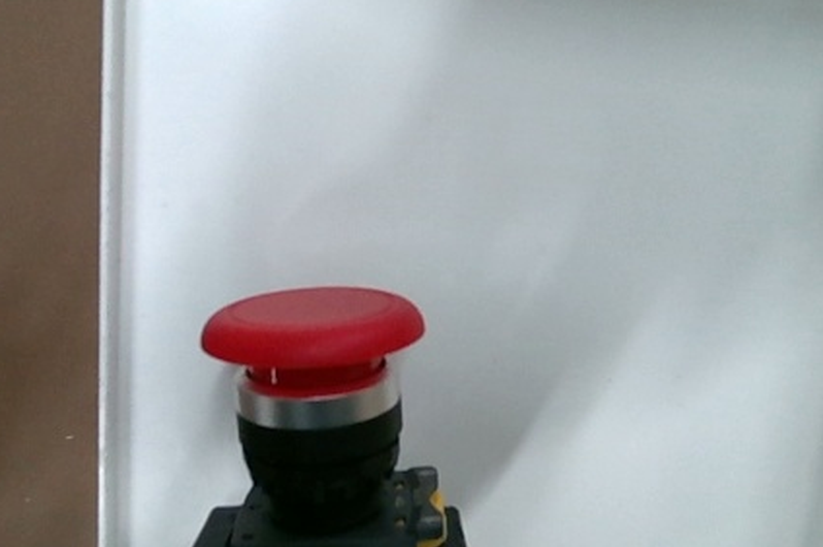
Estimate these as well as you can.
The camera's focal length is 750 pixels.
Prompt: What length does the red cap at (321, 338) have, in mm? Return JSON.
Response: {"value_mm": 40}

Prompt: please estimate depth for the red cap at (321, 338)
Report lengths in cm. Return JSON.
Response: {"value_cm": 13.2}

